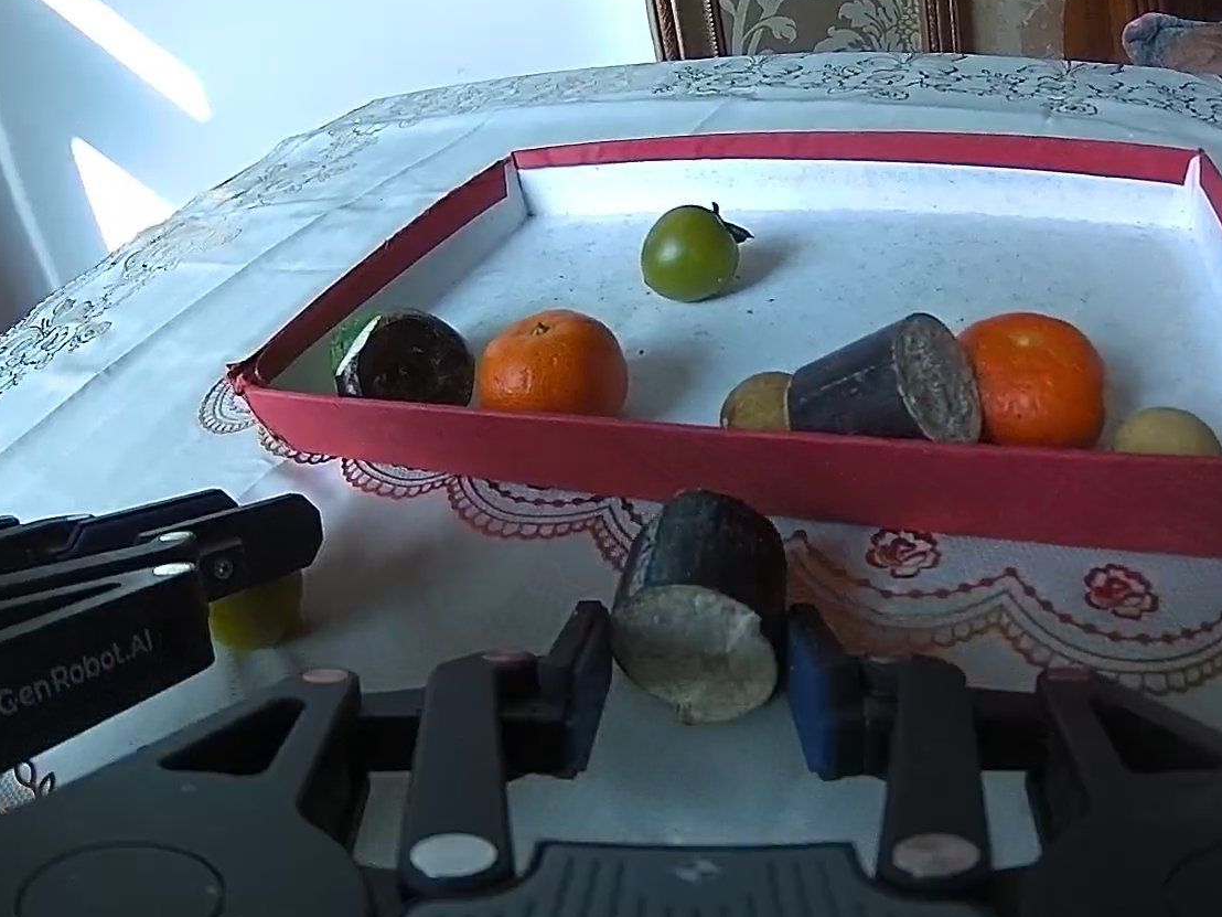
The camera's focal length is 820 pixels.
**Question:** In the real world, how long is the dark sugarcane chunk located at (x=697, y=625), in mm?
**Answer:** Roughly 43 mm.

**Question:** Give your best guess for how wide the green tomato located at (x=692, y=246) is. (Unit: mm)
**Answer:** Best guess: 34 mm.

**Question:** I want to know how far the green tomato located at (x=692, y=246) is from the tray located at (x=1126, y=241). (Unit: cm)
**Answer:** About 17.1 cm apart.

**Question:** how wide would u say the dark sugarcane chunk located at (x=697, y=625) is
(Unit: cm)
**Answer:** I'd estimate 2.8 cm.

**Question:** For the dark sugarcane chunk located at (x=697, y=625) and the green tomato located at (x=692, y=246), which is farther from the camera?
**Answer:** The green tomato is further away.

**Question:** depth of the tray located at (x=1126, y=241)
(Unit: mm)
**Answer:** About 285 mm.

